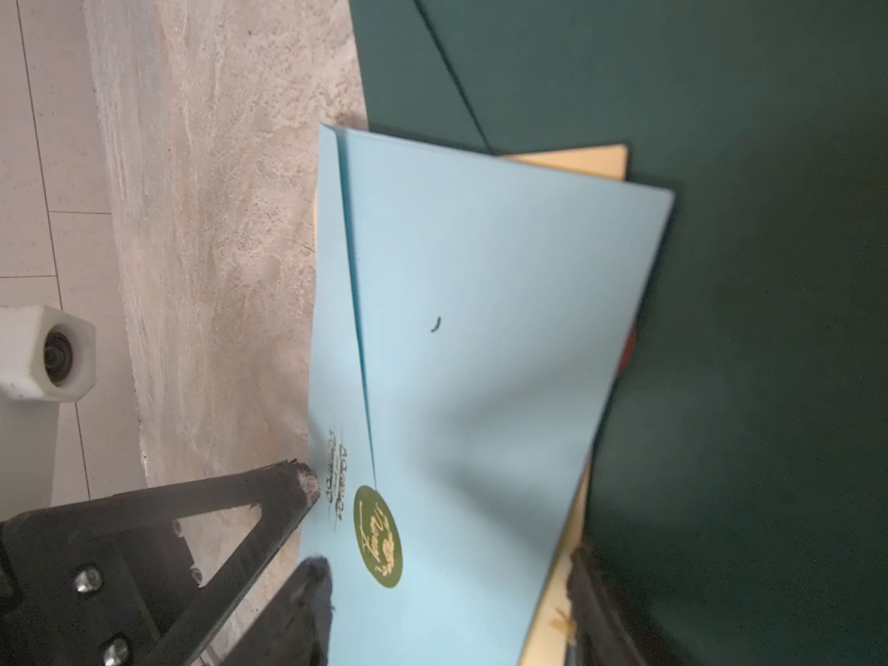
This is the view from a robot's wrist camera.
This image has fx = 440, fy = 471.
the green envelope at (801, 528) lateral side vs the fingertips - right
